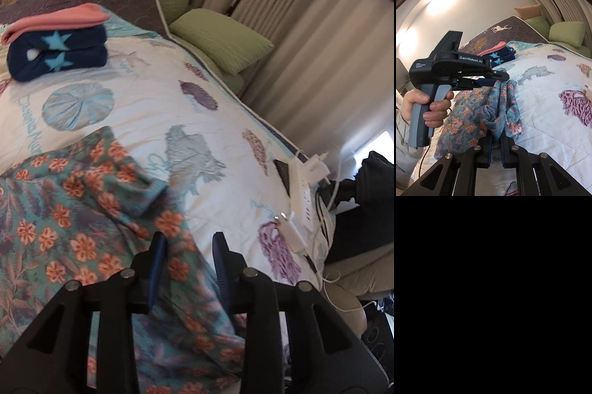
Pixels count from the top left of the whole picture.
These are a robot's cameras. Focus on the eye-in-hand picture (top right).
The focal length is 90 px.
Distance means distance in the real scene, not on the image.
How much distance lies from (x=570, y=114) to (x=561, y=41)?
95.8 cm

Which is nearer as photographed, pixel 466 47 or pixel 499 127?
pixel 499 127

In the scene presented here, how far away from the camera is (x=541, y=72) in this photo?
259 mm

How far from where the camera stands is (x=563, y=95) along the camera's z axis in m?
0.154

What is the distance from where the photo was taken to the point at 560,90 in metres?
0.167

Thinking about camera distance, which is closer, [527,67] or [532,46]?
[527,67]

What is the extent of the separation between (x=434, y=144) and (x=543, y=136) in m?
0.342

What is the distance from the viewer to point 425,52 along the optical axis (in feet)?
4.111

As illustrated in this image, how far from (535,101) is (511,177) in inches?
5.75

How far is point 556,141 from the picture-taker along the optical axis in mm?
98

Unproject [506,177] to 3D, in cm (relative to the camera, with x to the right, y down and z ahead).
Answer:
(1.7, 11.2, 9.4)

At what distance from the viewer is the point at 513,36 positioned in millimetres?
912

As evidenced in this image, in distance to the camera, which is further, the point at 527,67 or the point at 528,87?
the point at 527,67

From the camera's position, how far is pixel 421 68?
0.091 metres

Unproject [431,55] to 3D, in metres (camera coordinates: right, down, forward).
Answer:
(-0.095, -0.068, 0.108)

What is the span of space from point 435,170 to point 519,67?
0.389m

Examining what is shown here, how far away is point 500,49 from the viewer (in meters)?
0.471
